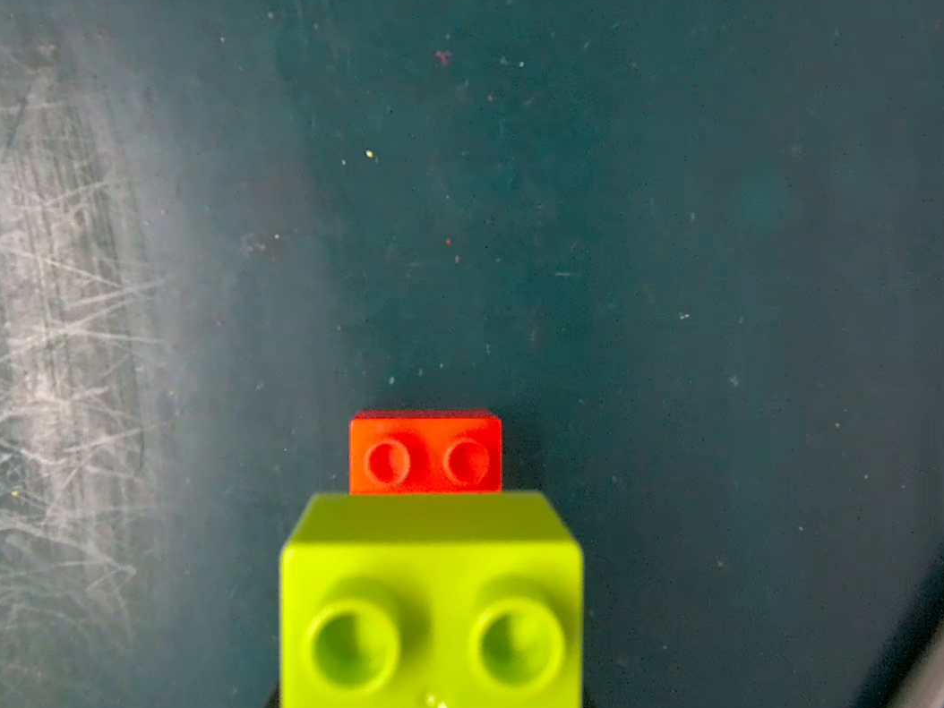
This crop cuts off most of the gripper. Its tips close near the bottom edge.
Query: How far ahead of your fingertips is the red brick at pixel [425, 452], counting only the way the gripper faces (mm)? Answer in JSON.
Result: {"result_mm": 39}
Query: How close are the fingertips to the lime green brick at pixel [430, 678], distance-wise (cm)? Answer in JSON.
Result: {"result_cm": 3.3}
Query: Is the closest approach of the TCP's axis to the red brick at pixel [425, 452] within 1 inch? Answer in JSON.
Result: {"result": true}
